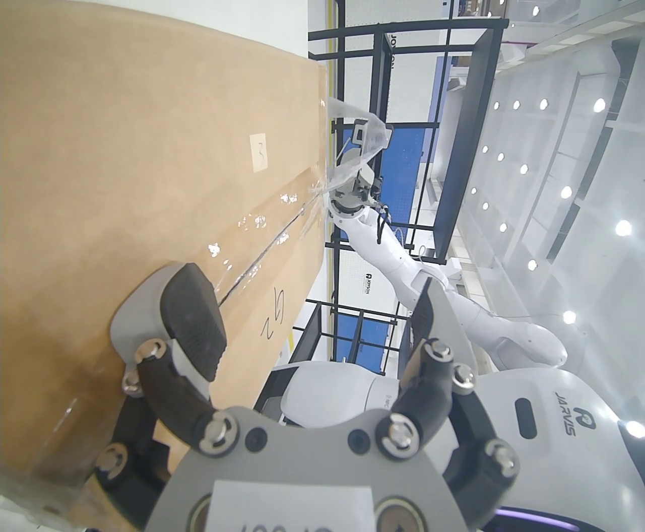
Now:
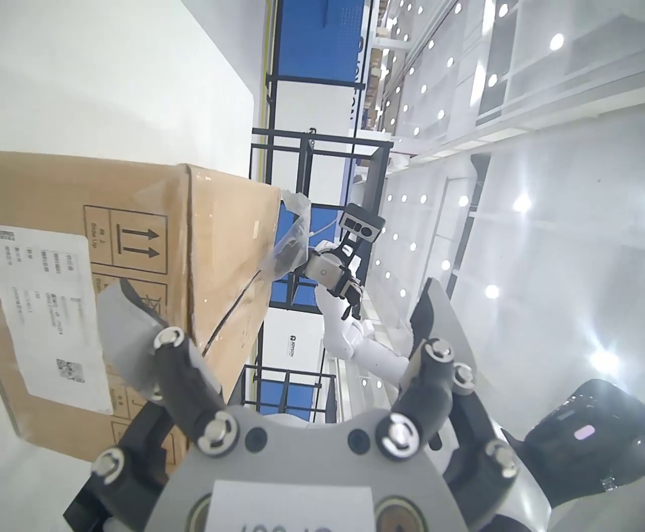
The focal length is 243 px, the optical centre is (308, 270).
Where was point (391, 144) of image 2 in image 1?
[504, 23]
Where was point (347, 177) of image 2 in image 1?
[440, 83]
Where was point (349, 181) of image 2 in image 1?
[442, 88]
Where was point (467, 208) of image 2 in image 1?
[604, 116]
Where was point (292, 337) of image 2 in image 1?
[368, 275]
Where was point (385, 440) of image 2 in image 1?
on the gripper
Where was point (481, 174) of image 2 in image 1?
[626, 68]
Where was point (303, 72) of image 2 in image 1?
out of view
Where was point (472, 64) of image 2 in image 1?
out of view
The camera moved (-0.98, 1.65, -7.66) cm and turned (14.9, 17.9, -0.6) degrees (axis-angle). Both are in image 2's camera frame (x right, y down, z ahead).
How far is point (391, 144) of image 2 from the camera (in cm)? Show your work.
Same point in image 1: (504, 23)
Lens distortion: too large to triangulate
Depth ≈ 93.1 cm
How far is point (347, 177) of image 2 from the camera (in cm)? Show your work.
Same point in image 1: (440, 83)
Lens distortion: too large to triangulate
Depth ≈ 300.7 cm
